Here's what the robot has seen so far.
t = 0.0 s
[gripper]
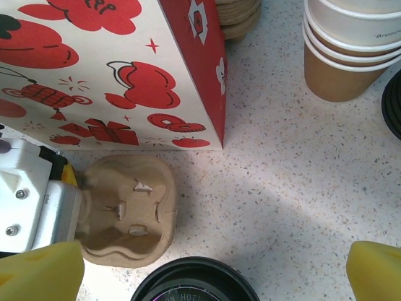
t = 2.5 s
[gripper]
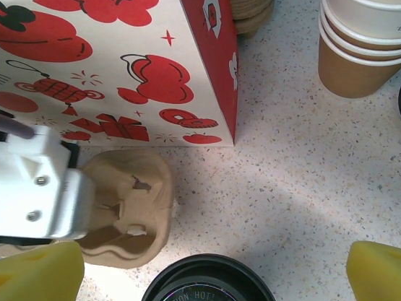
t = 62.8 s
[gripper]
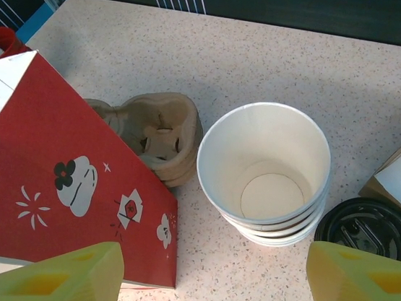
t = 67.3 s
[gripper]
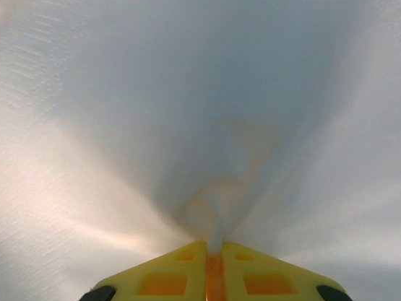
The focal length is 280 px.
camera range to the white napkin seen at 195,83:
99 millimetres
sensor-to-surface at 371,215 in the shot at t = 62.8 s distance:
271 millimetres
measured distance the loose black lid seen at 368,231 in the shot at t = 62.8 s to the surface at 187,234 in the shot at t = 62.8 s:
203 millimetres
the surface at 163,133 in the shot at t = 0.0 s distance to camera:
275 millimetres
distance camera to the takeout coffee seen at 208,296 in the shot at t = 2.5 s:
156 millimetres
